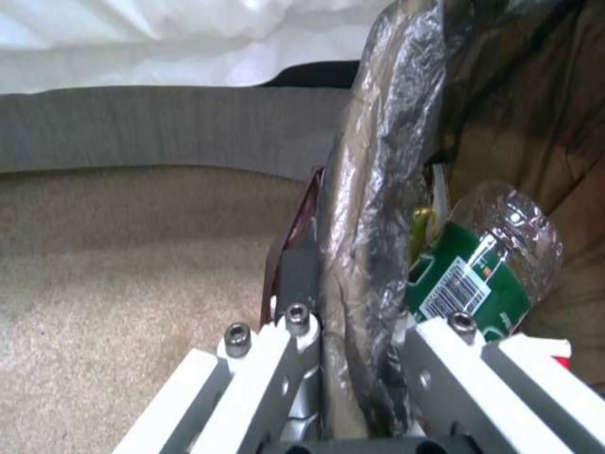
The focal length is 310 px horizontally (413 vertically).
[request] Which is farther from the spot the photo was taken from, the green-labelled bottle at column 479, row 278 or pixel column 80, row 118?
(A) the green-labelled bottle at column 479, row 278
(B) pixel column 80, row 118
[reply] (B)
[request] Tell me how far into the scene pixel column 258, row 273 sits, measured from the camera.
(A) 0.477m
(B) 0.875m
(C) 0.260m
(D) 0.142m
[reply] (A)
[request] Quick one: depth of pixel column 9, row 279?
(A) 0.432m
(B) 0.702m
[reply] (A)
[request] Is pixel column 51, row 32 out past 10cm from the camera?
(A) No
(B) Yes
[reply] (B)
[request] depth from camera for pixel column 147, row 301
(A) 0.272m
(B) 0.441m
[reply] (B)
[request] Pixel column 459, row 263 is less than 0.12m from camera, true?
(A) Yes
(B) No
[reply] (B)
